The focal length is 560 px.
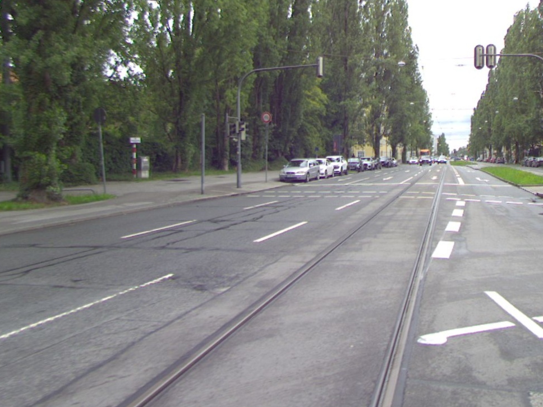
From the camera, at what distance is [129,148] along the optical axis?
3484 cm

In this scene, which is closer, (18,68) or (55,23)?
(18,68)

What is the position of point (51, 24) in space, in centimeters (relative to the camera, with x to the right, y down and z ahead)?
(-629, -501, 1655)

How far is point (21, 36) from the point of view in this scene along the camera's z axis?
16.5m

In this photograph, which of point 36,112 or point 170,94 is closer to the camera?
point 36,112

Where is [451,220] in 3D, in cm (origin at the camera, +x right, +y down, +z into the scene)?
(399, 36, 1202)

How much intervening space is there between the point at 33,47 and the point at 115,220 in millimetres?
5118

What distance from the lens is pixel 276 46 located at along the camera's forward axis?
47469mm

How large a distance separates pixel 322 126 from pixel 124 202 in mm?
57892

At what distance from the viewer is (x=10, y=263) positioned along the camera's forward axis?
878cm

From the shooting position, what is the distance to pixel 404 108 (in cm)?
6993

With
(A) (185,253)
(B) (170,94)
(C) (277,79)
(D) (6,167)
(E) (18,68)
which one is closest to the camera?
(A) (185,253)

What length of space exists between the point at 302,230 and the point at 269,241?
1.58 meters

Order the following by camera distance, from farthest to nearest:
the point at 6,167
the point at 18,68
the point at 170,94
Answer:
1. the point at 170,94
2. the point at 6,167
3. the point at 18,68

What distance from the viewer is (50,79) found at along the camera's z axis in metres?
17.4

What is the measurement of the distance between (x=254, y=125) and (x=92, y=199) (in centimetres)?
3132

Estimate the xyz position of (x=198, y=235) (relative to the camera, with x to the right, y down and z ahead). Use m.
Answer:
(-1.38, 0.58, 11.05)

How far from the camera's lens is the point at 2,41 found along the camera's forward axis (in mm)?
16507

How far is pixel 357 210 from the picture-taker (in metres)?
14.6

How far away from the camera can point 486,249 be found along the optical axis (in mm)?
8388

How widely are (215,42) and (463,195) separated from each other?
814 inches

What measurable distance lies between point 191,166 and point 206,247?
30.2 m

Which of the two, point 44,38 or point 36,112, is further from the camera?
point 36,112
